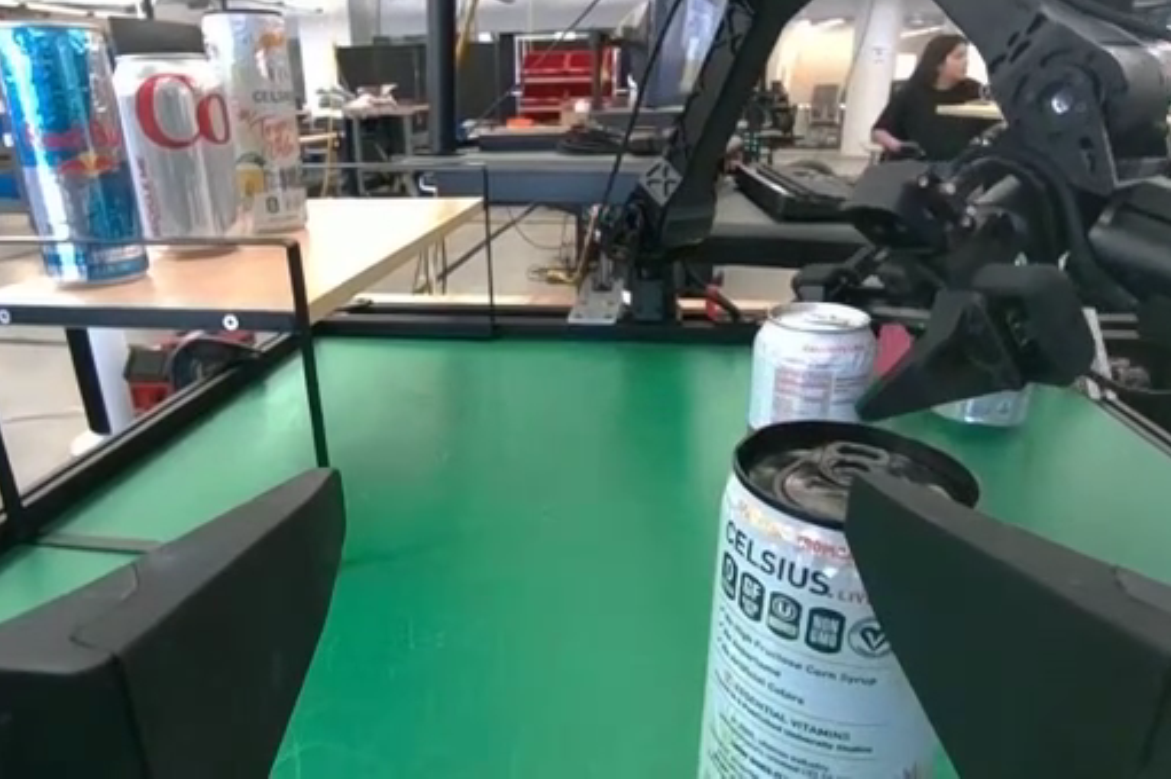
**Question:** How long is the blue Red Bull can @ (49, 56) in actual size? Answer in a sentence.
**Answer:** The real-world length of the blue Red Bull can @ (49, 56) comes to approximately 131 millimetres.

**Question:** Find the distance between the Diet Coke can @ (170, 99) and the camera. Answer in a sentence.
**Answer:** The Diet Coke can @ (170, 99) lies at roughly 439 millimetres from the camera.

